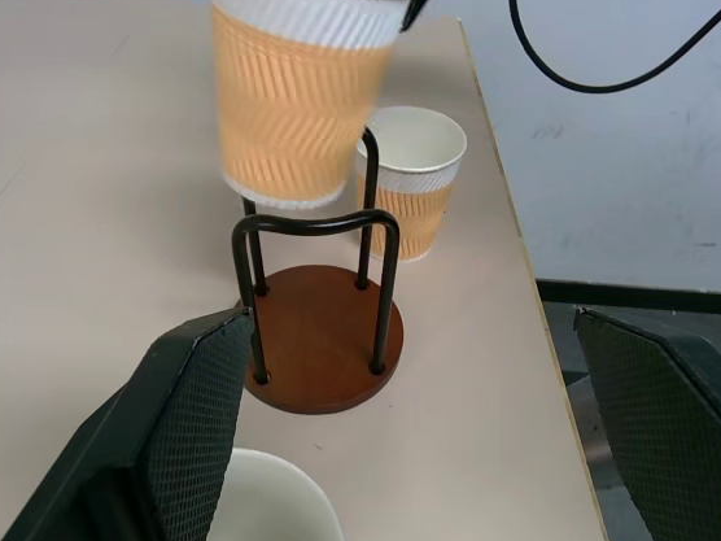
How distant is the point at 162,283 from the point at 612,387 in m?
0.295

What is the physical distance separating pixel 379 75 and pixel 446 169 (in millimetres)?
102

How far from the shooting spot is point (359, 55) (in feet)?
0.626

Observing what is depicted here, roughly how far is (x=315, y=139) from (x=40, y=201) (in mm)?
274

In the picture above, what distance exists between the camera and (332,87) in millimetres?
196

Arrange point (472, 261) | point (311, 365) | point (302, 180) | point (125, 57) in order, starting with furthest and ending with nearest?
point (125, 57) → point (472, 261) → point (311, 365) → point (302, 180)

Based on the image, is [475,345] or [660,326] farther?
[475,345]

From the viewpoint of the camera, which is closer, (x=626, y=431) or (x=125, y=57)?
(x=626, y=431)

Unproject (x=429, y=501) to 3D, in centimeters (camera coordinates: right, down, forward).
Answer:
(3.5, 11.5, 25.0)

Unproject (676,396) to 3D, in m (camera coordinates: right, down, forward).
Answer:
(0.044, 0.018, 0.070)

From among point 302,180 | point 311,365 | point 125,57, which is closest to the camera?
point 302,180

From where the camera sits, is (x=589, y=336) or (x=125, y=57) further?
(x=125, y=57)

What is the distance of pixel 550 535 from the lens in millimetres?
243

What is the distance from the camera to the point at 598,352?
0.095 metres

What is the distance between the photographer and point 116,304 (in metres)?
0.315

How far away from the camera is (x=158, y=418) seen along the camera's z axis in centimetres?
6.2

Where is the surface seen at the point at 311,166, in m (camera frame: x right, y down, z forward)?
(-0.021, -0.044, 0.220)

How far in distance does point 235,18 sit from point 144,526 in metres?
0.174

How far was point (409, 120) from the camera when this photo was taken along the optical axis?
341 millimetres

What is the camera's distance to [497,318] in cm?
32.8

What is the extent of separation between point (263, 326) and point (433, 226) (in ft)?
0.421

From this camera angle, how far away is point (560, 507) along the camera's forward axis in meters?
0.251

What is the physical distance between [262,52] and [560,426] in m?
0.241
